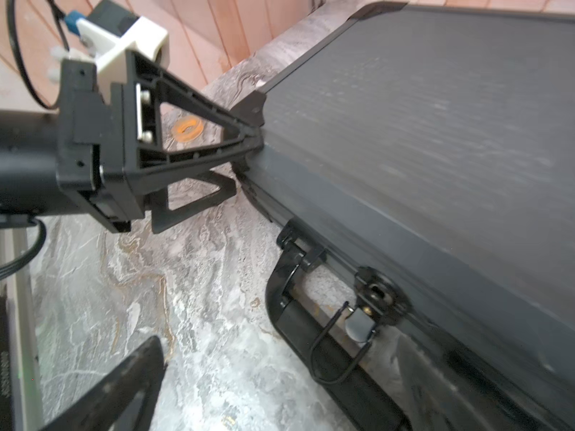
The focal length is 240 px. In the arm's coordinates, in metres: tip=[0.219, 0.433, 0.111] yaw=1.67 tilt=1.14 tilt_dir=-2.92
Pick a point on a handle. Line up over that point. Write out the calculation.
Handle: at (325, 355)
Spot straight below the gripper: (312, 374)
Gap right in the picture: about 0.009 m
Gap up in the picture: about 0.009 m
Picture right, in the arm's axes = (cos(yaw), sin(yaw)) = (cos(1.67), sin(1.67)) = (-0.099, 0.995)
Picture up, in the arm's axes = (-sin(yaw), cos(yaw)) = (-0.995, -0.099)
Move = gap right * picture right + gap up * picture up = 0.009 * (-0.099, 0.995) + 0.009 * (-0.995, -0.099) = (-0.010, 0.008) m
New position = tip + move = (0.219, 0.433) + (-0.010, 0.008) = (0.209, 0.441) m
Length of the move = sqrt((-0.010)^2 + 0.008^2) = 0.013 m
Lined up before moving (within 0.02 m)? 0.013 < 0.02, so yes
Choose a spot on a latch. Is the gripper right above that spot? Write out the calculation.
Latch: at (377, 294)
Spot straight below the gripper: (312, 374)
Gap right in the picture: about 0.044 m
Gap up in the picture: about 0.031 m
Picture right, in the arm's axes = (cos(yaw), sin(yaw)) = (cos(1.67), sin(1.67)) = (-0.099, 0.995)
Picture up, in the arm's axes = (-sin(yaw), cos(yaw)) = (-0.995, -0.099)
Move = gap right * picture right + gap up * picture up = 0.044 * (-0.099, 0.995) + 0.031 * (-0.995, -0.099) = (-0.035, 0.041) m
New position = tip + move = (0.219, 0.433) + (-0.035, 0.041) = (0.184, 0.474) m
Length of the move = sqrt((-0.035)^2 + 0.041^2) = 0.054 m
Lined up (within 0.02 m)? 0.054 >= 0.02, so no
